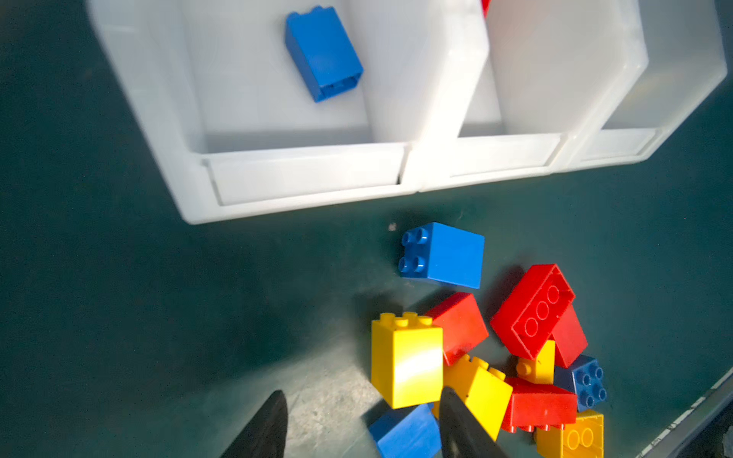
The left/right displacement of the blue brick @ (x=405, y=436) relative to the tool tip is 3 centimetres to the right.
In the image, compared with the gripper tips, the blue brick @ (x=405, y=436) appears lower.
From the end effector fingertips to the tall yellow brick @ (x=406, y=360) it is 5 centimetres.
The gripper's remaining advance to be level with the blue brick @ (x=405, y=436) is 3 centimetres.
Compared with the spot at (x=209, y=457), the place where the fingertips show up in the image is higher.
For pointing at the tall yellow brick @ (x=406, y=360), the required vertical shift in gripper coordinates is down.
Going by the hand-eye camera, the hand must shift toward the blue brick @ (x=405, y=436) down.
